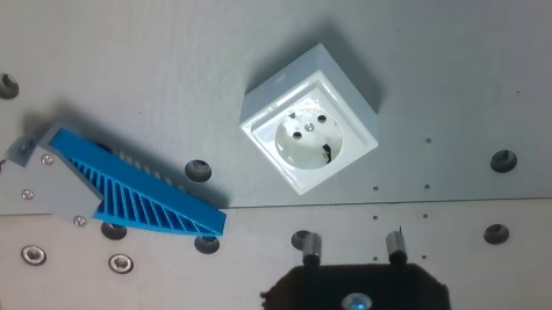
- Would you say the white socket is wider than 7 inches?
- no
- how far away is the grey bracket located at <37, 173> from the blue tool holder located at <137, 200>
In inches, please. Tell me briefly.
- About 2.5 inches apart.
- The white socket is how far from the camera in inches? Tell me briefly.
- Roughly 16.8 inches.
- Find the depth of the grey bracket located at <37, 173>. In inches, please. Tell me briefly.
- Roughly 17.2 inches.
